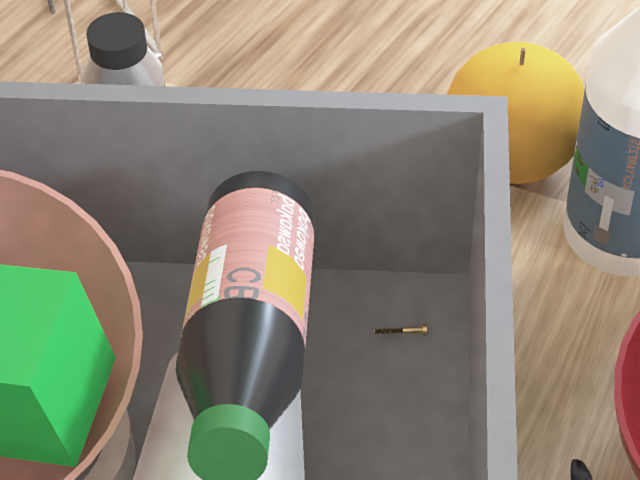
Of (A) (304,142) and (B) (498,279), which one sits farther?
(A) (304,142)

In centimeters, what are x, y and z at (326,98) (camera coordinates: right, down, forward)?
(0.3, -6.6, 67.4)

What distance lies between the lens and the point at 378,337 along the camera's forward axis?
2.393ft

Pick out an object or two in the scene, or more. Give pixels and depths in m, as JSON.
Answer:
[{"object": "bottle", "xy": [245, 322], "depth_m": 0.566}]

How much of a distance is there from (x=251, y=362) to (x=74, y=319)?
2.81 inches

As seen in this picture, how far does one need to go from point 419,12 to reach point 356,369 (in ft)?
0.91

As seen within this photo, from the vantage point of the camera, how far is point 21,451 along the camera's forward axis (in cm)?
57.9

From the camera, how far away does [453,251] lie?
2.434 ft

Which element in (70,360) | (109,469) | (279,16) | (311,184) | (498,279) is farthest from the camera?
(279,16)

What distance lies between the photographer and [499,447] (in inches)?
21.60

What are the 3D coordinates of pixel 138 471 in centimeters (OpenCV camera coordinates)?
(-7.6, 9.7, 60.9)

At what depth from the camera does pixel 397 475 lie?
0.68 meters

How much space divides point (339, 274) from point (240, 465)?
9.02 inches

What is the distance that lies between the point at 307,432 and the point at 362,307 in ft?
0.26

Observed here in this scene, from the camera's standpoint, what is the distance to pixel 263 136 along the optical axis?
68.7cm

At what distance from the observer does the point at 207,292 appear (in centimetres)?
59.0

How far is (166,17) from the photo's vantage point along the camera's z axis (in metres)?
0.90

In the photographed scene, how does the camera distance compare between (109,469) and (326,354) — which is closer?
(109,469)
